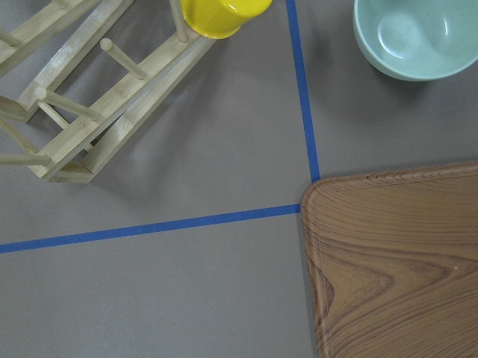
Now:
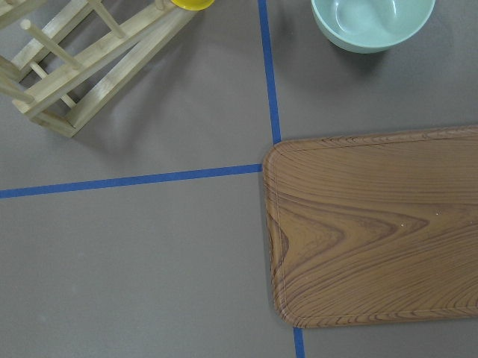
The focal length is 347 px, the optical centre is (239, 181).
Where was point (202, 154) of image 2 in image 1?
[234, 195]
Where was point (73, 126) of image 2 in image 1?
[91, 172]
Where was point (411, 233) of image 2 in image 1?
[465, 276]
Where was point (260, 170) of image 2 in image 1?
[298, 211]
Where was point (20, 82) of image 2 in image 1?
[28, 122]
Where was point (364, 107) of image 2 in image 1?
[411, 137]
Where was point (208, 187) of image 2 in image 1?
[242, 232]
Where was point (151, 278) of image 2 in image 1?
[187, 331]
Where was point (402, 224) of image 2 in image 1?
[456, 267]
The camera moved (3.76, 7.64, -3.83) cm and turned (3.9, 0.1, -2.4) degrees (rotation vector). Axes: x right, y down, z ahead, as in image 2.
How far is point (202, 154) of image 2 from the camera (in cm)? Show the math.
Match in image 1: (234, 195)
Lens distortion: small
With the camera's turn undone = (234, 195) rotated by (-3.9, -0.1, 2.4) degrees = (232, 219)
Disparity in y = 219 - 154 = 65 px
Pixels from centre = 219 - 181 = 38 px
Depth = (focal length × move down - pixels from centre × move ahead) / disparity = (347 × 7.64 - 38 × (-3.83)) / 65 = (2651.08 - (-145.54)) / 65 = 2796.62 / 65 = 43.0 cm
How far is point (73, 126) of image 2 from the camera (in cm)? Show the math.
Match in image 1: (91, 172)
Lens distortion: small
With the camera's turn undone = (91, 172) rotated by (-3.9, -0.1, 2.4) degrees = (90, 189)
Disparity in y = 189 - 126 = 63 px
Pixels from centre = 189 - 181 = 8 px
Depth = (focal length × move down - pixels from centre × move ahead) / disparity = (347 × 7.64 - 8 × (-3.83)) / 63 = (2651.08 - (-30.64)) / 63 = 2681.72 / 63 = 42.6 cm
